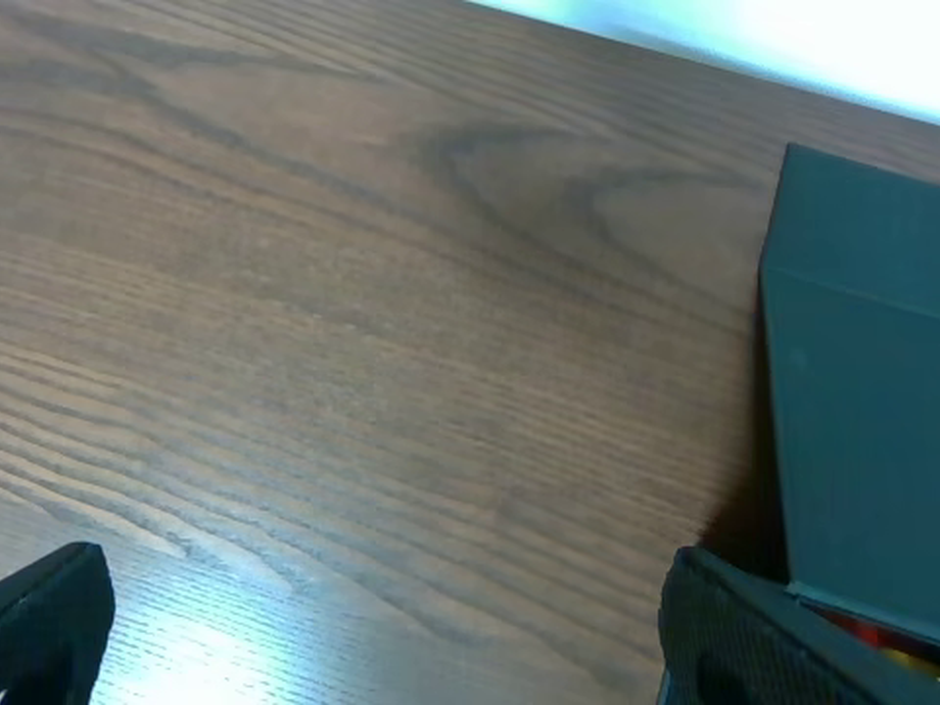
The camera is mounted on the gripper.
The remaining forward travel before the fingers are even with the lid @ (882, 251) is 276 millimeters.
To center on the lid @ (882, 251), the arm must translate right.
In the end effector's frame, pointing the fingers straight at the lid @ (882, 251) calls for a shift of 284 millimeters right and 33 millimeters down.
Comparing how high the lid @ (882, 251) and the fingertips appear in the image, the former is higher.
